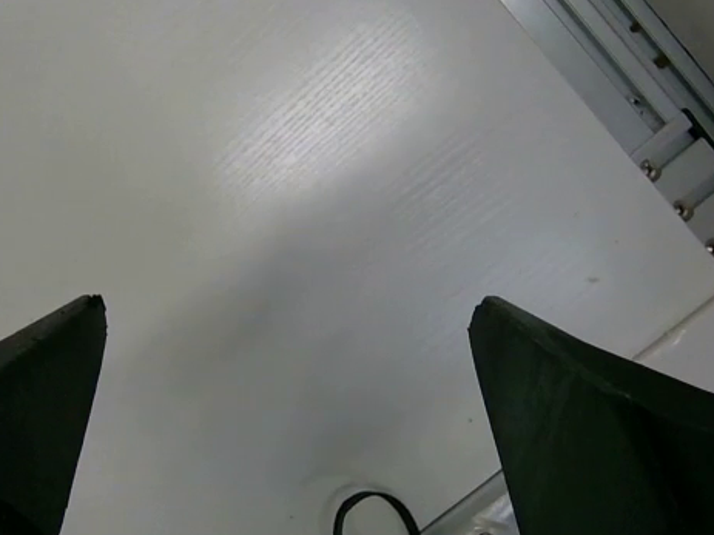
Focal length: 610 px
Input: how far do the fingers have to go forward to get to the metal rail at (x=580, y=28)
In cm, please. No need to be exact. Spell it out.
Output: twenty-one centimetres
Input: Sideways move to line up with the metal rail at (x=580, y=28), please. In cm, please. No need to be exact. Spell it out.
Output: sixteen centimetres right
